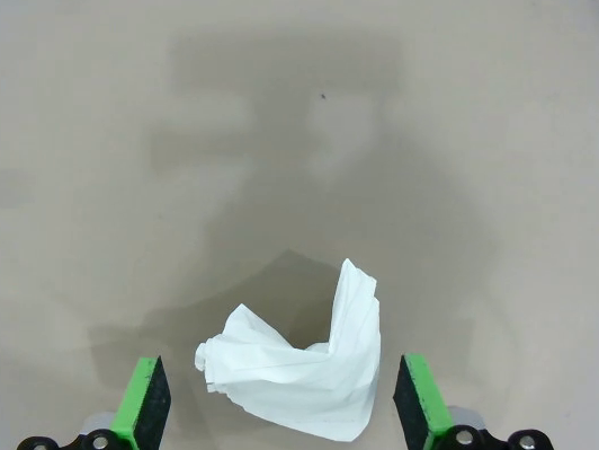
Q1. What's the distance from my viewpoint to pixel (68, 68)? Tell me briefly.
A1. Pixel (68, 68) is at a depth of 0.126 meters.

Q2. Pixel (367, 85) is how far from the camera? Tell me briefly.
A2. The estimated depth of pixel (367, 85) from the camera is 0.134 meters.

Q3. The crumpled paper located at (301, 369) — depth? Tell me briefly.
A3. The crumpled paper located at (301, 369) sits 0.108 meters from the camera.

